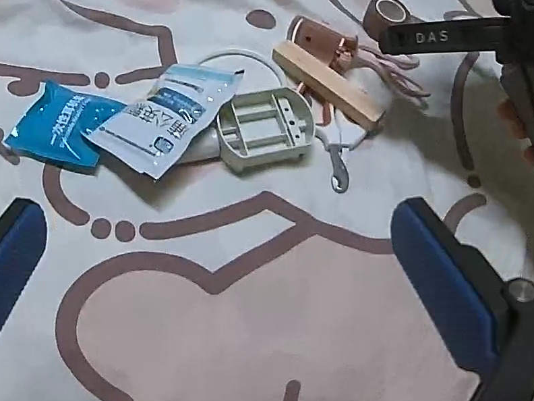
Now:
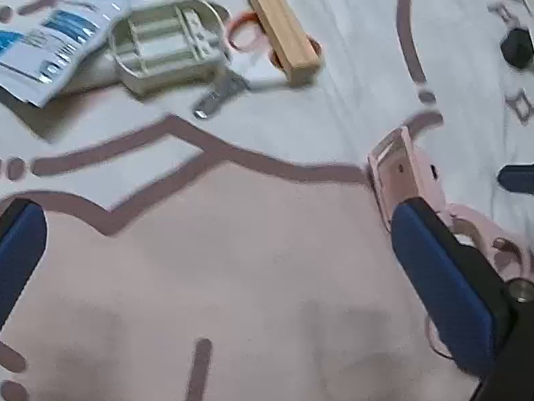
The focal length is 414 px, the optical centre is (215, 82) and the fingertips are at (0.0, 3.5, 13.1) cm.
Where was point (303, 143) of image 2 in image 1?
[375, 220]
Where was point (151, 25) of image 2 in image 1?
[249, 109]
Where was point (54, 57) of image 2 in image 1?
[165, 133]
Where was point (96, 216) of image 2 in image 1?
[201, 277]
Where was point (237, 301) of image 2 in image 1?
[320, 349]
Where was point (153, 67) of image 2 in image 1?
[253, 148]
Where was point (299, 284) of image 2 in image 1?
[370, 335]
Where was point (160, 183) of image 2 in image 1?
[256, 250]
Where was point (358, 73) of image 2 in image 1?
[418, 158]
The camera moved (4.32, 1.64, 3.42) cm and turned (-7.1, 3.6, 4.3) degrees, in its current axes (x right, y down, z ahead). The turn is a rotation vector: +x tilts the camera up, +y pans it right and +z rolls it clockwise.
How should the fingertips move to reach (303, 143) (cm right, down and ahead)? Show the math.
In image 1: (375, 220)
Lens distortion: too large to triangulate
Depth: about 21.3 cm
Right of the camera = (x - centre x) * depth / focal length = (303 - 215) * 21.3 / 414 = 4.5 cm
Down from the camera = (y - centre y) * depth / focal length = (143 - 82) * 21.3 / 414 = 3.1 cm
Offset = (right, down, depth) - fingertips = (4.5, 3.1, 21.3) - (0.0, 3.5, 13.1) = (4.5, -0.4, 8.2) cm
Between the fingers? no
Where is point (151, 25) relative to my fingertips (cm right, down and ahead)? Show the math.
In image 1: (249, 109)
Lens distortion: small
Corrected for the turn = (249, 109) rotated by (7.1, -3.6, -4.3) degrees = (223, 56)
Disparity in x = 223 - 151 = 72 px
Pixels from centre = 223 - 215 = 8 px
Depth = (focal length * move right - pixels from centre * move ahead) / disparity = (414 * 4.32 - 8 * 3.42) / 72 = (1788.48 - 27.36) / 72 = 1761.12 / 72 = 24.5 cm
Right of the camera = (x - centre x) * depth / focal length = (151 - 215) * 24.5 / 414 = -3.8 cm
Down from the camera = (y - centre y) * depth / focal length = (25 - 82) * 24.5 / 414 = -3.4 cm
Offset = (right, down, depth) - fingertips = (-3.8, -3.4, 24.5) - (0.0, 3.5, 13.1) = (-3.8, -6.9, 11.4) cm
Between the fingers? no
